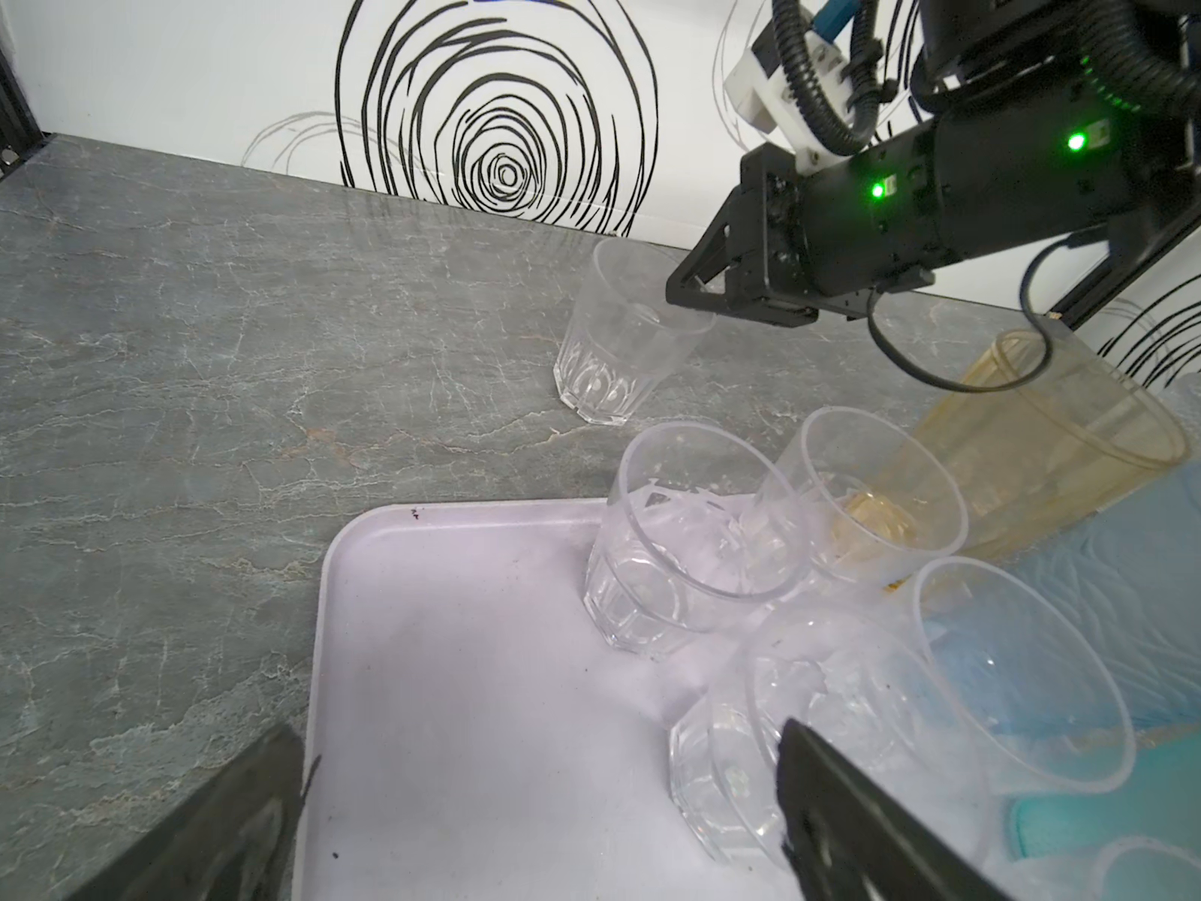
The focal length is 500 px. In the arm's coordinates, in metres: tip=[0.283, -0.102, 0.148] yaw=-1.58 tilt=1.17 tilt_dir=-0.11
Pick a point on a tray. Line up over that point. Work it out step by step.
Tray: at (488, 730)
Going straight down, the gripper lands at: (455, 835)
Gap right in the picture: about 0.011 m
Gap up in the picture: about 0.036 m
Picture right, in the arm's axes = (cos(yaw), sin(yaw)) = (cos(-1.58), sin(-1.58)) = (-0.009, -1.000)
Picture up, in the arm's axes = (-sin(yaw), cos(yaw)) = (1.000, -0.009)
Move = gap right * picture right + gap up * picture up = 0.011 * (-0.009, -1.000) + 0.036 * (1.000, -0.009) = (0.036, -0.011) m
Target = tip + move = (0.283, -0.102) + (0.036, -0.011) = (0.319, -0.113) m
Length of the move = sqrt(0.036^2 + (-0.011)^2) = 0.038 m
Lined up before moving (within 0.02 m)? 0.038 >= 0.02, so no
